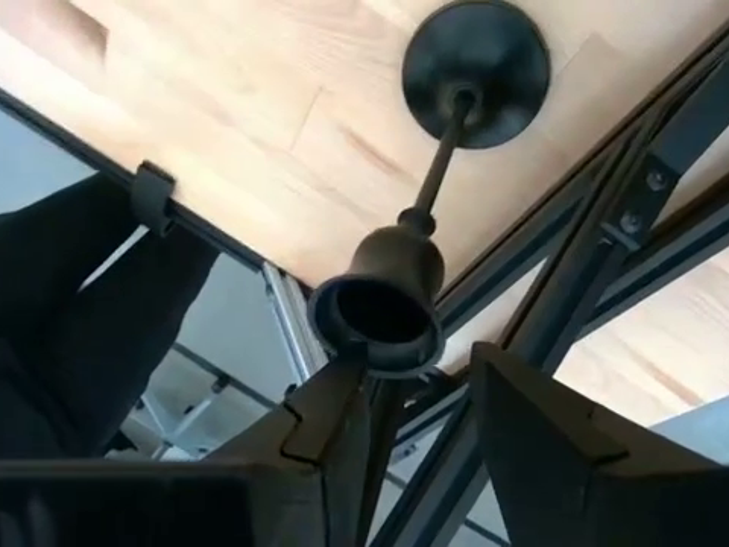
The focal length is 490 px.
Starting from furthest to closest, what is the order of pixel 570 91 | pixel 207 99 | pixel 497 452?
pixel 207 99
pixel 570 91
pixel 497 452

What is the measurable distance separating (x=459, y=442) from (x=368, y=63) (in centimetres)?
18.0

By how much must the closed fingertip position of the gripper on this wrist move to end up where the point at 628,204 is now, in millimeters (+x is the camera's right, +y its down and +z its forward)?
(87, -45, 73)

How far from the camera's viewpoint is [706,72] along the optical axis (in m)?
0.176

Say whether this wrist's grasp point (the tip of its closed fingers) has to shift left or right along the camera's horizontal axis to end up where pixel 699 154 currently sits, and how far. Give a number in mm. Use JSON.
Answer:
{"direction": "right", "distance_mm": 112}

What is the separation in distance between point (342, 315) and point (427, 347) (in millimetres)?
22

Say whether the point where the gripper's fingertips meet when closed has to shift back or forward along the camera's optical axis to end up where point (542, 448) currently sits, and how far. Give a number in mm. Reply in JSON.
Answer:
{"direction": "back", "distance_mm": 40}

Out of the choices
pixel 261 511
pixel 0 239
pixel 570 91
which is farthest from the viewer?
pixel 0 239

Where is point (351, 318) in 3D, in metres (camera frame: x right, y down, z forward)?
(-0.003, 0.011, 0.118)

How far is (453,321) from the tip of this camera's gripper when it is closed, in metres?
0.202

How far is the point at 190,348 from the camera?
6.362 ft

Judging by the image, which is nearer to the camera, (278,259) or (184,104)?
(184,104)

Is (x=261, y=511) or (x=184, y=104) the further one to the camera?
(x=184, y=104)

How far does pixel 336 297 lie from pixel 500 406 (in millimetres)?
48

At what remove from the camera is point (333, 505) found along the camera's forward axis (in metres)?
0.064

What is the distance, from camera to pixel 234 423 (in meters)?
2.251

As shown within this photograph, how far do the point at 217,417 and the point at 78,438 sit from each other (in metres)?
1.721

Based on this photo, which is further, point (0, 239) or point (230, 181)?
point (0, 239)

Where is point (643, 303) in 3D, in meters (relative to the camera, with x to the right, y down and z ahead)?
(0.155, 0.017, 0.269)

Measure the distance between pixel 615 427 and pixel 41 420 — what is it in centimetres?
69.9

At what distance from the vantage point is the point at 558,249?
0.203 metres

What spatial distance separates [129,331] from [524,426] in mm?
765

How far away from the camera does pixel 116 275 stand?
2.557 feet

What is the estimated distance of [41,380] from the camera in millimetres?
623

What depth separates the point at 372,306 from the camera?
0.121 metres

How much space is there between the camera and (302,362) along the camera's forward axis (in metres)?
0.332

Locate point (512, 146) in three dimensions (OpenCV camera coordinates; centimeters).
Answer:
(7.4, -6.3, 24.2)
